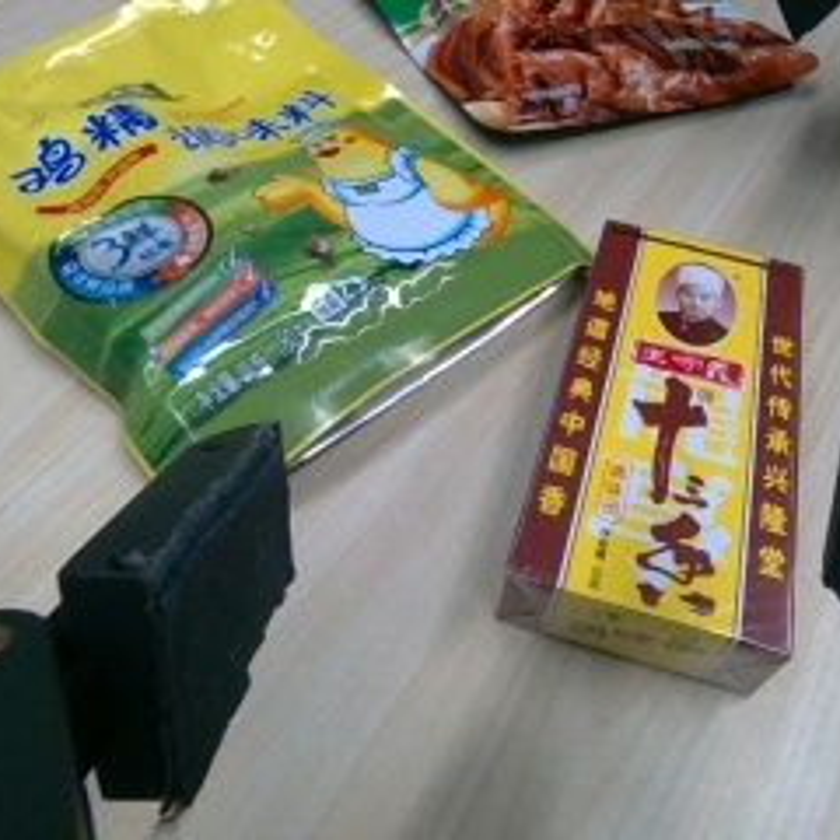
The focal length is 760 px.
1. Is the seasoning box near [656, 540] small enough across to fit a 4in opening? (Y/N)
Y.
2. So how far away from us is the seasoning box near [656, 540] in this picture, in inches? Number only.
6.3
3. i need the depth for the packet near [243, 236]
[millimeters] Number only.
204
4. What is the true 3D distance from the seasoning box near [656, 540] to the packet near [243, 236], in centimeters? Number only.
13.4
